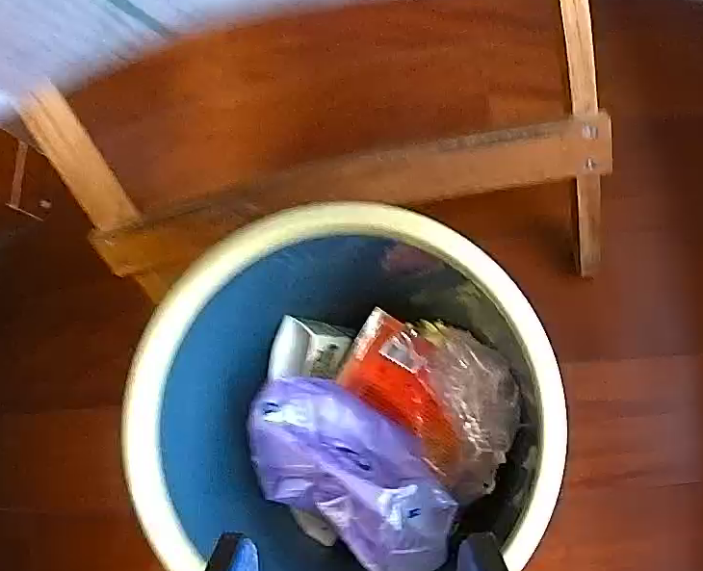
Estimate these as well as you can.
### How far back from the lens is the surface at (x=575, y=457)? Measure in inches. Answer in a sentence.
From where the picture was taken, the surface at (x=575, y=457) is about 20.4 inches away.

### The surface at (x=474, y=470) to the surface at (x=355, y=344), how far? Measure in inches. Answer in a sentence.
The surface at (x=474, y=470) and the surface at (x=355, y=344) sit about 4.7 inches from each other.

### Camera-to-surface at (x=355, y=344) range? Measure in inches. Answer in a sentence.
From the lens, the surface at (x=355, y=344) is about 16.3 inches away.

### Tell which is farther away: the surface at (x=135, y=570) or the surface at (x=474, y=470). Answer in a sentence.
Between the surface at (x=135, y=570) and the surface at (x=474, y=470), the object deeper in the scene is the surface at (x=135, y=570).

